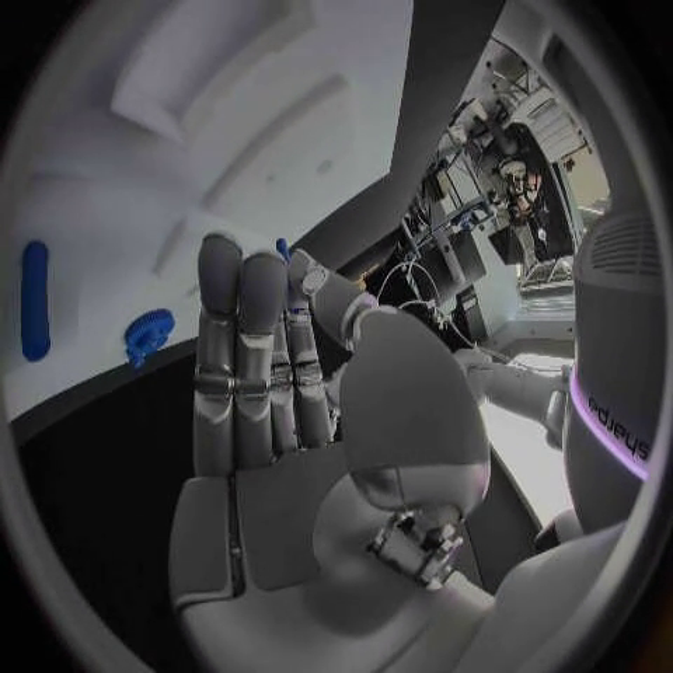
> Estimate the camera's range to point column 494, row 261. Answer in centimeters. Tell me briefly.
About 236.5 centimetres from the camera.
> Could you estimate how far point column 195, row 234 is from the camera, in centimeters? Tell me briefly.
Maybe 11.9 centimetres.
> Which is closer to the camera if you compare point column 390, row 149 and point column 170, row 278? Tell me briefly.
Should be point column 170, row 278.
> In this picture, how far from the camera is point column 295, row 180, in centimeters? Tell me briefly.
Approximately 14.0 centimetres.
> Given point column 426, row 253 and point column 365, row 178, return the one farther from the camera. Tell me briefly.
Point column 426, row 253, by depth.
